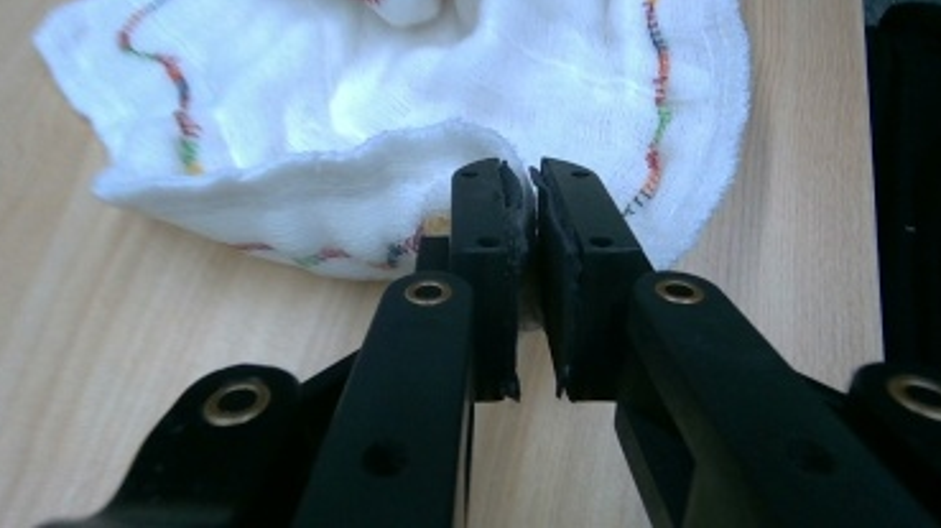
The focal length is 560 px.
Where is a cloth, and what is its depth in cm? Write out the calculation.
Position in the image: (429, 70)
Opposite edges: (67, 98), (748, 98)
Size in pixels = 748 - 67 = 681 px
True size: about 23.2 cm
Distance from the camera = focal length * true size / size in pixels = 560 * 23.2 / 681 = 19.1 cm
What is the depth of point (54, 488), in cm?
14.0
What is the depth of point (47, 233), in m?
0.176
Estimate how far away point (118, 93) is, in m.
0.199
